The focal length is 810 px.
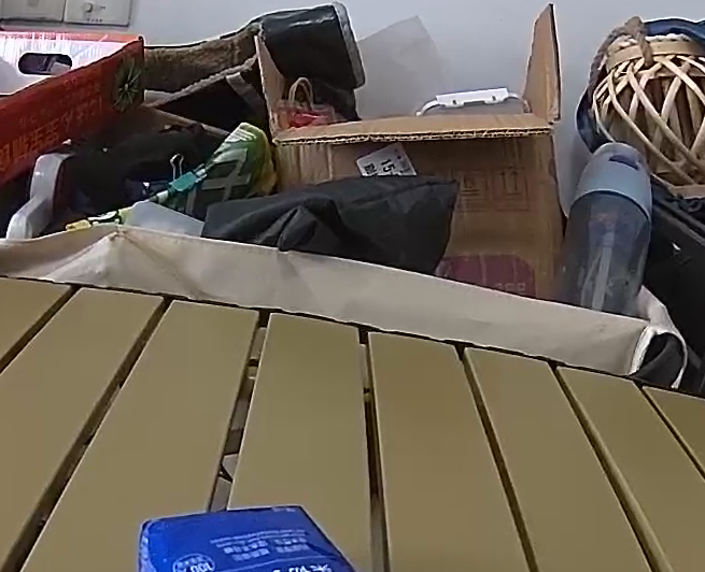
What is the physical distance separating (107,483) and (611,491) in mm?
226

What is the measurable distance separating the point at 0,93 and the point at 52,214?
27.9cm

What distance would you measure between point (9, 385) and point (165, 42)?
743 mm

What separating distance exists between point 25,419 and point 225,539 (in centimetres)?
14.3

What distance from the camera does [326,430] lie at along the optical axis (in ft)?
1.172

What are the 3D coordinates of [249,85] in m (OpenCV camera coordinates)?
(-0.105, -0.218, 0.842)

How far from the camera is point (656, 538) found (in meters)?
0.320

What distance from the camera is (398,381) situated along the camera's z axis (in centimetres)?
42.9

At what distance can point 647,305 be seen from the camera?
0.596 m

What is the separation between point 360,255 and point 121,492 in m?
0.288

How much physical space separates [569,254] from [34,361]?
0.434m

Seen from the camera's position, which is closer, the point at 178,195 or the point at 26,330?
the point at 26,330

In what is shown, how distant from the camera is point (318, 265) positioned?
527 millimetres

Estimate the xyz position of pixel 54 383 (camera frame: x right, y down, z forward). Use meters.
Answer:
(-0.139, 0.043, 0.356)

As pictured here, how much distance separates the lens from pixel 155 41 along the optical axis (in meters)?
0.992

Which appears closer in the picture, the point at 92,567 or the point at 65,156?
the point at 92,567

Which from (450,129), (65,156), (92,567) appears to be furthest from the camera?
(65,156)

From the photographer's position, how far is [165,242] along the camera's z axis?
526mm

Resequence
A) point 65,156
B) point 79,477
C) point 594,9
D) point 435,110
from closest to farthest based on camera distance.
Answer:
point 79,477
point 65,156
point 435,110
point 594,9

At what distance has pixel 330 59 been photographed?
842 mm

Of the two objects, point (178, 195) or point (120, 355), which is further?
point (178, 195)

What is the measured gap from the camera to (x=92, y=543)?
0.819 feet

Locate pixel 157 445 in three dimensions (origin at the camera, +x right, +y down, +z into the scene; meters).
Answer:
(-0.080, 0.065, 0.320)
